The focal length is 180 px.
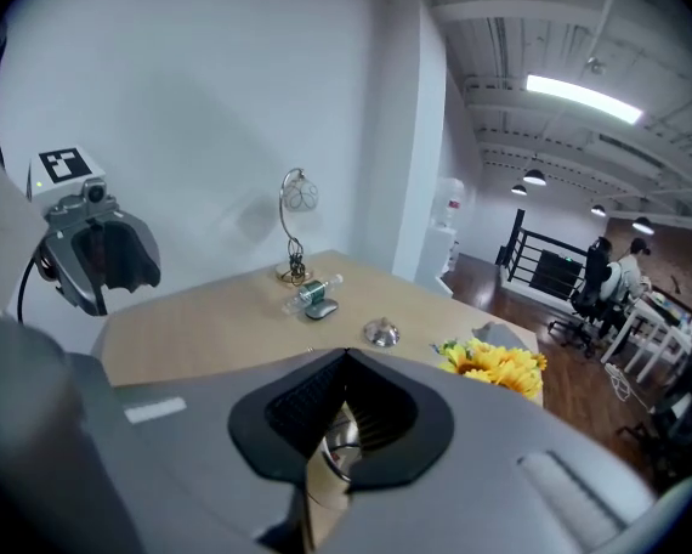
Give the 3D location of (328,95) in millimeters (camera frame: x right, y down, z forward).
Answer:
(-84, -828, 609)

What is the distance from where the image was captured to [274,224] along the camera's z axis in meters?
0.721

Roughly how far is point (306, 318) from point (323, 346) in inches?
4.38

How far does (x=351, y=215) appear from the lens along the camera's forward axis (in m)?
1.057

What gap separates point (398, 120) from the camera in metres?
0.809

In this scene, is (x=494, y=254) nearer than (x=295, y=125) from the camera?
No

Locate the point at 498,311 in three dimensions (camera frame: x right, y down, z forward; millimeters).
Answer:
(1930, 478, 1932)

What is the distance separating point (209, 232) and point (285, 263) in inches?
13.27

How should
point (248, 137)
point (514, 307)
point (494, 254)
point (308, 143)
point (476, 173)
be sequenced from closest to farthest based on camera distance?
point (248, 137)
point (308, 143)
point (514, 307)
point (476, 173)
point (494, 254)

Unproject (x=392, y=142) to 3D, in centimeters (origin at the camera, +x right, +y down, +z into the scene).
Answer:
(27.3, -77.4, 88.3)

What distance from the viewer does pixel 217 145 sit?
434 millimetres

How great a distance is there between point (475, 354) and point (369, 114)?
1209 millimetres

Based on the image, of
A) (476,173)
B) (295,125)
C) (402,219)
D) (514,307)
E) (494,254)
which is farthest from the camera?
(494,254)

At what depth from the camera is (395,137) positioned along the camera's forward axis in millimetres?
864

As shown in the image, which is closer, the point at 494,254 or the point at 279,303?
the point at 279,303

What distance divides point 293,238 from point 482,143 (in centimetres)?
509.5

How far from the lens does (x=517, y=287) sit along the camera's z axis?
2.303m

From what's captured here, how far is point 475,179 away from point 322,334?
18.080 feet

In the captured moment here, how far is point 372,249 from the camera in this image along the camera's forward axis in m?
1.212

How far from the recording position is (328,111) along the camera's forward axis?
653 mm

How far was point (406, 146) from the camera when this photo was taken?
84.8 cm

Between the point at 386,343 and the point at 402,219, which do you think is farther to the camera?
the point at 402,219

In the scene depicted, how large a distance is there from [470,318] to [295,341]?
1.792ft
